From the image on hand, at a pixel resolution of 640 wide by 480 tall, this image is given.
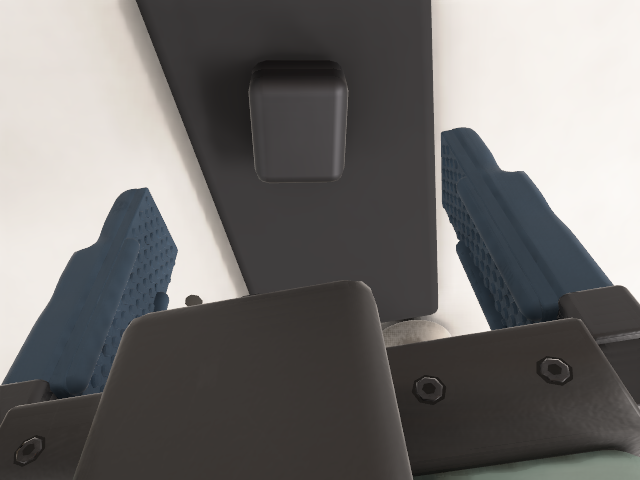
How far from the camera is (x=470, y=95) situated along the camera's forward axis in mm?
295

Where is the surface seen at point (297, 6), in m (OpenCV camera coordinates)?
(-0.011, -0.119, 0.237)

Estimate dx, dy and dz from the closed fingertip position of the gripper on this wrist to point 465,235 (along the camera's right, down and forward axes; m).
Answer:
(0.049, 0.014, -0.020)

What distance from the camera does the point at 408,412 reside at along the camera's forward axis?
0.065m

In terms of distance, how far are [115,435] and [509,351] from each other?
54 mm

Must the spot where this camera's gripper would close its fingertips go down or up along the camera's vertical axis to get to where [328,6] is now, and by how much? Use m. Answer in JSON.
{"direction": "up", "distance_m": 0.104}

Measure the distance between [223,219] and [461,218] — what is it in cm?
21.2

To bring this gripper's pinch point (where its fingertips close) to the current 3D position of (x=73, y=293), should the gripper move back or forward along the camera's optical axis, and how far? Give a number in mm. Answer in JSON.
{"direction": "back", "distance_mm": 43}

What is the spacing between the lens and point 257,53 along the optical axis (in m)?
0.250

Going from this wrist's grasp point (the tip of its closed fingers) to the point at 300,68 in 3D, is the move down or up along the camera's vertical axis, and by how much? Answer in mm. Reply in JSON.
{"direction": "up", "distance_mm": 72}

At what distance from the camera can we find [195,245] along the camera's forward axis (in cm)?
35.7

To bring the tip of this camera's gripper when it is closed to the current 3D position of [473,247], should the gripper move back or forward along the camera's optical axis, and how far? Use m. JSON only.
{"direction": "back", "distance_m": 0.028}

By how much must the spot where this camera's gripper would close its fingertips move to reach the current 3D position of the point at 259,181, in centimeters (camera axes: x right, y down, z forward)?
(-3.2, -2.2, 14.2)

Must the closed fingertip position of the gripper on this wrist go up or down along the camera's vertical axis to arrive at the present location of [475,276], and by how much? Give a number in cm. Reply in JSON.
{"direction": "down", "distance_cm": 2.5}

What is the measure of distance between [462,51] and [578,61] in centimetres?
7.4

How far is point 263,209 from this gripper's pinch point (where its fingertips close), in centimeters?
15.9

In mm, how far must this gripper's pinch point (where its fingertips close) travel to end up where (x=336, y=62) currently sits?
121

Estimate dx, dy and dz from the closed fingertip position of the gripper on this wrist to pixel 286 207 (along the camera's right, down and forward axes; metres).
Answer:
(-0.016, -0.007, 0.156)

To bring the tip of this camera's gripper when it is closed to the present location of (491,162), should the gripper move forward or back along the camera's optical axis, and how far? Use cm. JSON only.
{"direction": "back", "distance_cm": 3.0}

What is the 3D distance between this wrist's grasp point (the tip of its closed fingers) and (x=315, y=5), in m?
0.131
